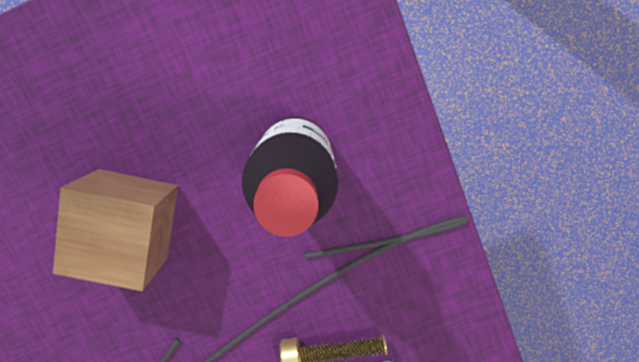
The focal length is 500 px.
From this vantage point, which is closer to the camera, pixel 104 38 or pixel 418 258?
pixel 104 38

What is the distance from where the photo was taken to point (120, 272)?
13.28 inches

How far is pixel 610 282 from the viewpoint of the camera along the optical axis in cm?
114.4

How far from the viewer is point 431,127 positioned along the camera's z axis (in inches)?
15.03

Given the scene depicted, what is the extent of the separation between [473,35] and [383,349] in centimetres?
79.8

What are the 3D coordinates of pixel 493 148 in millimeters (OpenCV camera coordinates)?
(365, -67, 1075)

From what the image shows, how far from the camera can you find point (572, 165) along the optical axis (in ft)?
3.560

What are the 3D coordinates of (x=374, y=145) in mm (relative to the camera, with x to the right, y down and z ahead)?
(41, -26, 384)

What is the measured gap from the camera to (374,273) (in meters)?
0.406

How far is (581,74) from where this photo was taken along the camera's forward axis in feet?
3.429

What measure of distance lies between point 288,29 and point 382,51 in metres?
0.070

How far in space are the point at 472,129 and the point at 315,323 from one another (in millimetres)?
760

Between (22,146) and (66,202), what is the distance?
9.0cm

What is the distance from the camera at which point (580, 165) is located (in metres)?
1.085

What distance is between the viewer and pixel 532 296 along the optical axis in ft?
3.769
